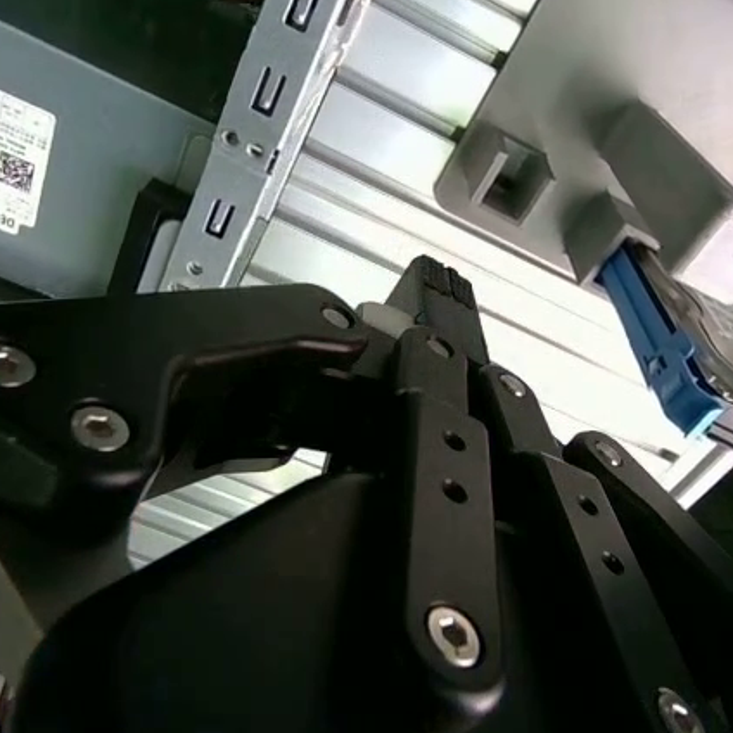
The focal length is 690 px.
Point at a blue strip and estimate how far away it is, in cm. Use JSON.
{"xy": [662, 346], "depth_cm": 26.2}
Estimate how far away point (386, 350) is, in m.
0.126
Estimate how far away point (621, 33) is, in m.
0.309
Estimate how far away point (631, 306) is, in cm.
29.6
